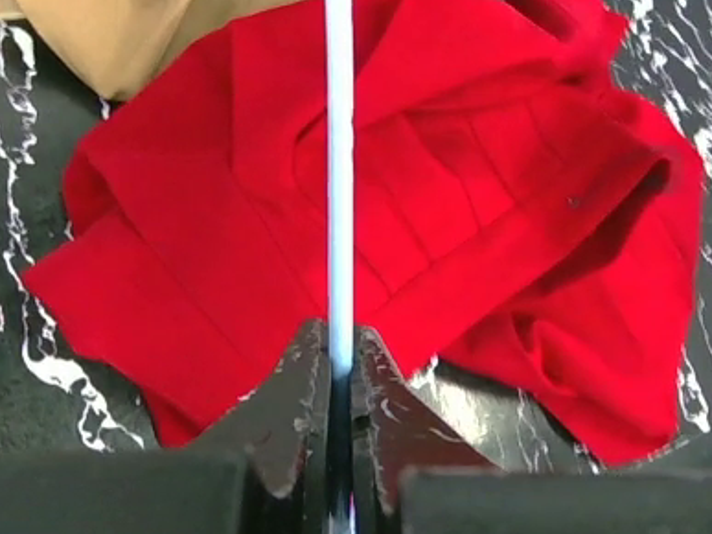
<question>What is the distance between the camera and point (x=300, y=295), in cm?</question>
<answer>32.6 cm</answer>
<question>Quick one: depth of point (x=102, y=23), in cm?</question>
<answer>38.6 cm</answer>
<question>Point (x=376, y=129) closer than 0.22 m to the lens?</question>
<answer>No</answer>
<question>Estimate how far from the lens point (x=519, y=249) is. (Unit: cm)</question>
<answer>40.2 cm</answer>
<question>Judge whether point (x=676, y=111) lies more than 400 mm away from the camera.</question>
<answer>Yes</answer>
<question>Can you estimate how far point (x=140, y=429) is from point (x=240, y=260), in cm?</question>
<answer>12.8 cm</answer>
